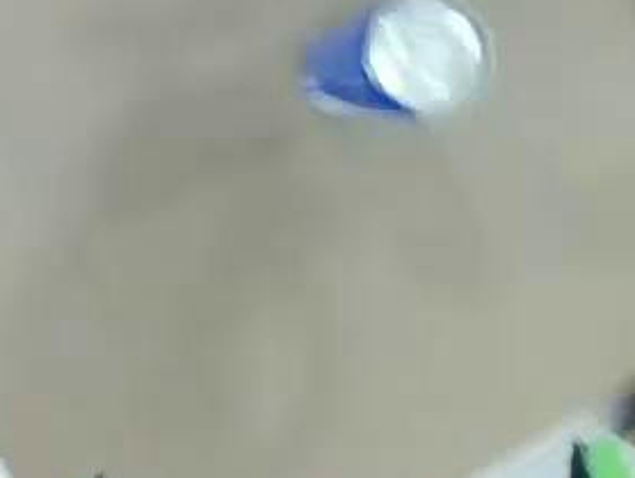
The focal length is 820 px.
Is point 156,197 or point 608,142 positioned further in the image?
point 608,142

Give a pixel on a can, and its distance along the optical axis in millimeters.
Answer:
[398, 58], 307 millimeters

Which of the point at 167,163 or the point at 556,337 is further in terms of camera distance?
the point at 556,337

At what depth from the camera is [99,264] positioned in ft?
1.410

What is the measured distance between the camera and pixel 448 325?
19.00 inches

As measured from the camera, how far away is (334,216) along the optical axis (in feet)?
1.500

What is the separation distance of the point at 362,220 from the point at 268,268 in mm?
59

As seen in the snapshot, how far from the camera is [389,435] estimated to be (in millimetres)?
483

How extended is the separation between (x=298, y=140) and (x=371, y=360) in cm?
13.3

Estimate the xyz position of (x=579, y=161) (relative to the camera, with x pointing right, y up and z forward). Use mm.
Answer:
(161, 48, 488)

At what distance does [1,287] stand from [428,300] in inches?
9.49

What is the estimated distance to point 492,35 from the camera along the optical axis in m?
0.464

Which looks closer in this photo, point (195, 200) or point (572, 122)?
point (195, 200)

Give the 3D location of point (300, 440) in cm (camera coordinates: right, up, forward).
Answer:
(-1.0, -11.7, 47.0)

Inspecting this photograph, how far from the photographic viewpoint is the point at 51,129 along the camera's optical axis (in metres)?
0.415

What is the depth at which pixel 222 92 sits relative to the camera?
433mm

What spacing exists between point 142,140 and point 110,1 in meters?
0.076

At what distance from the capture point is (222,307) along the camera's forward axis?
0.449 metres
